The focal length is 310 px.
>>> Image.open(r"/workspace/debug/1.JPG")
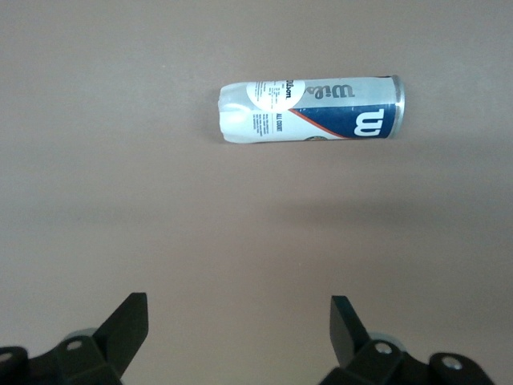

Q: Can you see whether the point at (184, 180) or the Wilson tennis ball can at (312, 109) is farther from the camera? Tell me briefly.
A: The point at (184, 180) is farther.
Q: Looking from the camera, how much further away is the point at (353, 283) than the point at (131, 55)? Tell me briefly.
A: Around 6.5 centimetres, I think.
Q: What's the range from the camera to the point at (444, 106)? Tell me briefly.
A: Somewhere near 41.8 centimetres.
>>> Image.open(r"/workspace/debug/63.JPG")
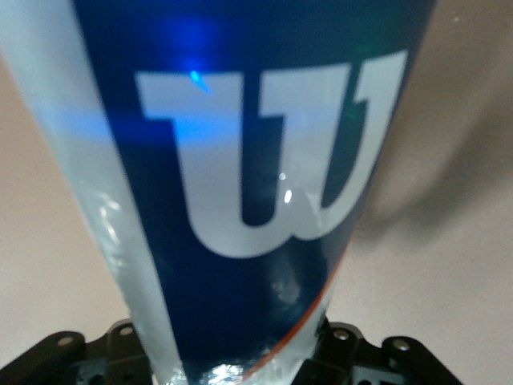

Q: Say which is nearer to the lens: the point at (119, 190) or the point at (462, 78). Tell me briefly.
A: The point at (119, 190), I think.
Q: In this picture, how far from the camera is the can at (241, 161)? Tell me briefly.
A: 6.7 centimetres, roughly.
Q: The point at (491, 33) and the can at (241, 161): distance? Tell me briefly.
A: That's roughly 8.0 centimetres.
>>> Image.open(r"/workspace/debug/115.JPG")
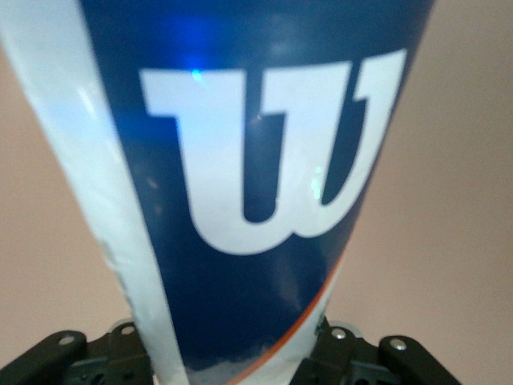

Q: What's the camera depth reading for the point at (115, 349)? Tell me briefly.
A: 10.2 centimetres or so.
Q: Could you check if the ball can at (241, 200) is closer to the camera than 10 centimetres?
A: yes
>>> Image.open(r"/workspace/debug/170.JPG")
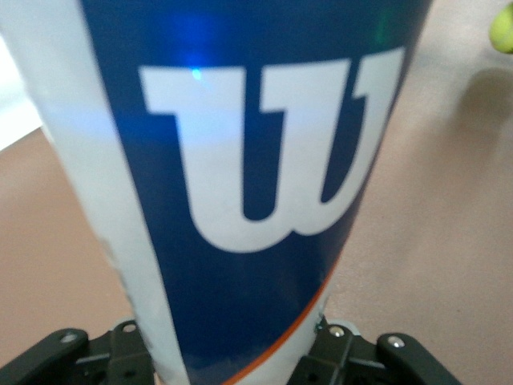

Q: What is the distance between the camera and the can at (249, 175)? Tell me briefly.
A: Depth: 5.4 centimetres.
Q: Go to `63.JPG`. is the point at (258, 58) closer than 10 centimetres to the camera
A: yes
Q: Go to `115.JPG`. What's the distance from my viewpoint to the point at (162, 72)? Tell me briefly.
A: About 6.5 centimetres.
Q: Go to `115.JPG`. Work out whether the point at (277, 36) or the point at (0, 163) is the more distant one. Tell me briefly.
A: My answer is the point at (0, 163).
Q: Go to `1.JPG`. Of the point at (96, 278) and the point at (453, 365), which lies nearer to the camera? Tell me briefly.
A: The point at (453, 365), I think.
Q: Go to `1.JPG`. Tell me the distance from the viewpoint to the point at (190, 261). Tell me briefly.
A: Its depth is about 49.7 centimetres.
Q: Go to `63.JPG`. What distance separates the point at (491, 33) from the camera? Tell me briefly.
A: Looks like 8.6 centimetres.
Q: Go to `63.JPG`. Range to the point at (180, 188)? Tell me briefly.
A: Estimated at 6.7 centimetres.
